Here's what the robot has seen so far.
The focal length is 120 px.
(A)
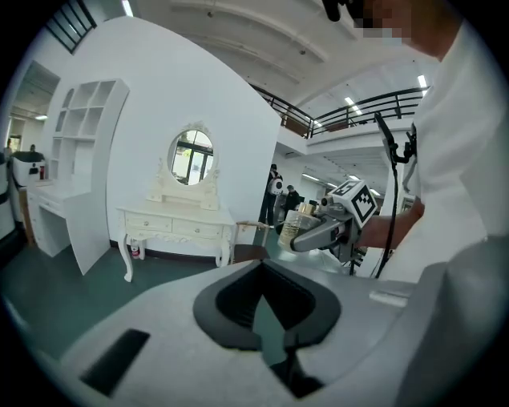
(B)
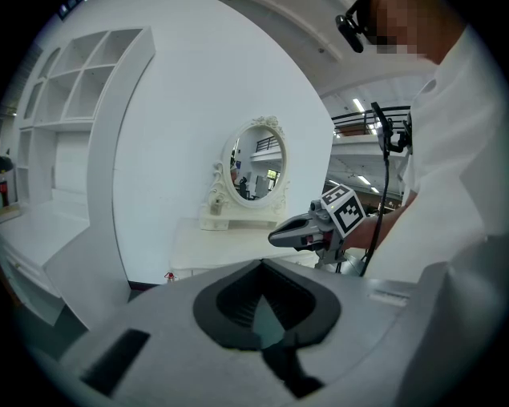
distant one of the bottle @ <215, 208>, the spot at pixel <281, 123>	the spot at pixel <281, 123>
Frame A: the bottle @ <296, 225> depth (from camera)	0.20 m
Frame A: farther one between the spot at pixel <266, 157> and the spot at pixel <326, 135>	the spot at pixel <326, 135>
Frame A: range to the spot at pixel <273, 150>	1.57 m
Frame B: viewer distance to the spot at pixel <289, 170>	1.11 m
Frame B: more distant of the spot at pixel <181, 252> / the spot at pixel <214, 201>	the spot at pixel <214, 201>
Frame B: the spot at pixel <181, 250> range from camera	0.50 m
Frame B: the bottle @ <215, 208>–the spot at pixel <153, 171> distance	0.51 m
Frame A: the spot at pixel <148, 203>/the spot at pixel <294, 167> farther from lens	the spot at pixel <294, 167>
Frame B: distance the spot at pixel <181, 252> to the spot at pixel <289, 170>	1.06 m
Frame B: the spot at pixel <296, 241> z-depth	0.23 m
